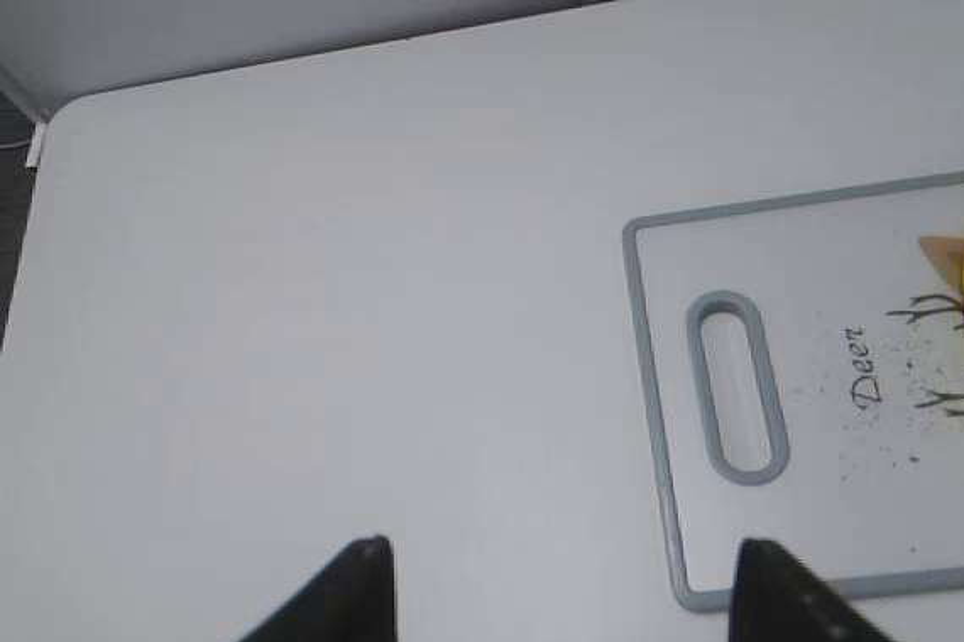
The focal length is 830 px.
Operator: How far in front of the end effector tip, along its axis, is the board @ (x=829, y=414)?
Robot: Around 0.288 m to go.
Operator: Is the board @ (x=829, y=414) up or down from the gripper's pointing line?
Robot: It's down in the gripper's frame.
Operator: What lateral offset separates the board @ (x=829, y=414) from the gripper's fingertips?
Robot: Close to 0.140 m right.
